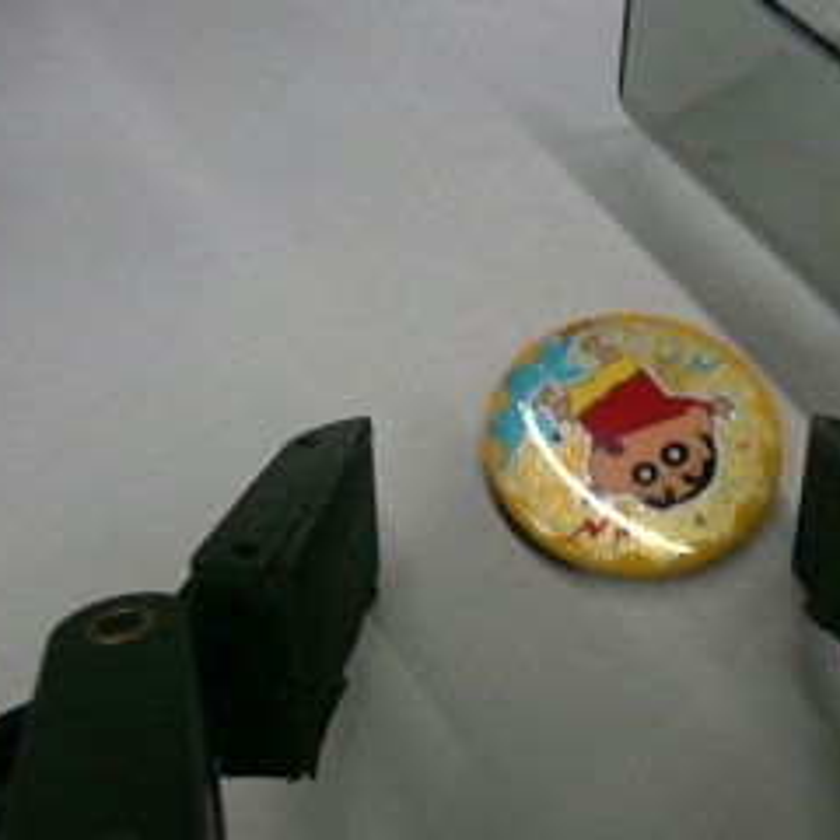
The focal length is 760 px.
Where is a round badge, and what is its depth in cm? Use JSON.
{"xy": [635, 435], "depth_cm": 11.1}
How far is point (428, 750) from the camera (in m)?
0.098
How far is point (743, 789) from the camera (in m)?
0.095
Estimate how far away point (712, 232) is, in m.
0.137
